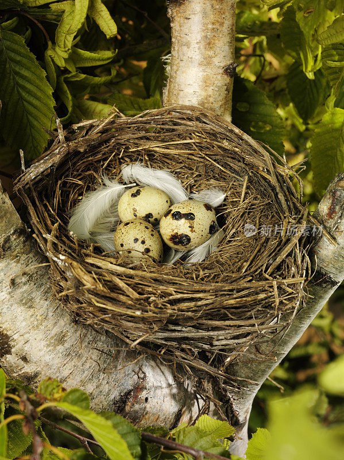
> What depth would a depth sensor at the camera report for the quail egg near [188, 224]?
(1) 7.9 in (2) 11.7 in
2
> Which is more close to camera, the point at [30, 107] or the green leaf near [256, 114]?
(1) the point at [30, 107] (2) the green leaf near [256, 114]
1
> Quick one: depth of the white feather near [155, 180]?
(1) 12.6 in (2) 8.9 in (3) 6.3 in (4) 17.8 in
1
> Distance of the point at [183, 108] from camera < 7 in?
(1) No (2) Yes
1
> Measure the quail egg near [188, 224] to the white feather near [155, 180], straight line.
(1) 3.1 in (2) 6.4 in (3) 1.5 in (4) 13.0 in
3
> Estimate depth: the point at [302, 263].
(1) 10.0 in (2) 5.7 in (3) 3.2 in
1
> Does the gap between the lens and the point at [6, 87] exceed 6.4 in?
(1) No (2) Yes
2
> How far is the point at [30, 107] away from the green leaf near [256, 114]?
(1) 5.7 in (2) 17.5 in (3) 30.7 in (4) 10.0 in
1
